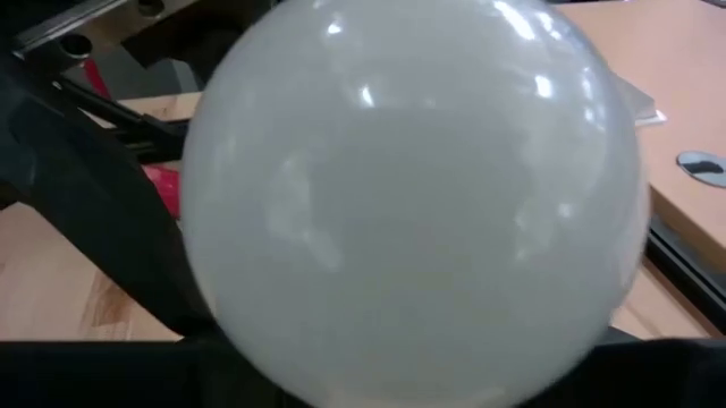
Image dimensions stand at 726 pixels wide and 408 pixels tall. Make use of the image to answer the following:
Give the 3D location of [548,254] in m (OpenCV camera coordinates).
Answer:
(0.023, 0.007, 0.046)

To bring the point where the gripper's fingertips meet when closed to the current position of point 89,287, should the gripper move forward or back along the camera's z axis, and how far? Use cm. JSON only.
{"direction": "forward", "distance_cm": 25.1}

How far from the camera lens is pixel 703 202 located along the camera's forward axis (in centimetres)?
44.8

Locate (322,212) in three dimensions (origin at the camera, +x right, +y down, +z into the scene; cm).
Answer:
(-0.5, 0.2, 4.8)

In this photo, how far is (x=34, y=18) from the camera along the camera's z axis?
0.089 metres

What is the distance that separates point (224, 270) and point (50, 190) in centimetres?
4.2

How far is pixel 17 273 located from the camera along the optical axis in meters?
0.370

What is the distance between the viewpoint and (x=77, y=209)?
6.7 cm

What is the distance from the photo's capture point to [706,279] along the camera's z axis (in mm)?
360

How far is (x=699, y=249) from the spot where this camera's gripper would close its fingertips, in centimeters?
48.2

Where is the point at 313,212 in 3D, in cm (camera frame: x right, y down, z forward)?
(-0.6, 0.2, 4.8)

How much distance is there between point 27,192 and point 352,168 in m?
0.063

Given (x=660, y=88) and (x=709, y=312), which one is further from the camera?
(x=660, y=88)

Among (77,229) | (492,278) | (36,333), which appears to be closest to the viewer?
(492,278)

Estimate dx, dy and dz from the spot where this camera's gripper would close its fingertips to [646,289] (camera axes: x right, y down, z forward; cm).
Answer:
(27.5, 7.2, 25.8)

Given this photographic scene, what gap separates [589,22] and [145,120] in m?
0.983

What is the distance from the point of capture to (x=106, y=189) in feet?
0.229

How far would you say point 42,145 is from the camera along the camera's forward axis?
0.069 m

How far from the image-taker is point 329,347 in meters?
0.048

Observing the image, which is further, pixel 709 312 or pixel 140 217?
pixel 709 312

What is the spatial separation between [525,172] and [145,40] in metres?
0.114

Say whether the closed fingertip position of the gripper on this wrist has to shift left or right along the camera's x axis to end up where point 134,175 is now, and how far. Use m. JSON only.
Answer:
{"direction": "left", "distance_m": 0.061}

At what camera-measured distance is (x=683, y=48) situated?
778 mm

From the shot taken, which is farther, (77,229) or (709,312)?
(709,312)

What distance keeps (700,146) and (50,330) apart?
2.686 ft

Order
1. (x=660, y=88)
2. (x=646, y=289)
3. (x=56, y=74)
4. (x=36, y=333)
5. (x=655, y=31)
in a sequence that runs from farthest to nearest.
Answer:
(x=655, y=31) → (x=660, y=88) → (x=646, y=289) → (x=36, y=333) → (x=56, y=74)

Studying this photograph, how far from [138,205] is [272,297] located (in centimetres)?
4.3
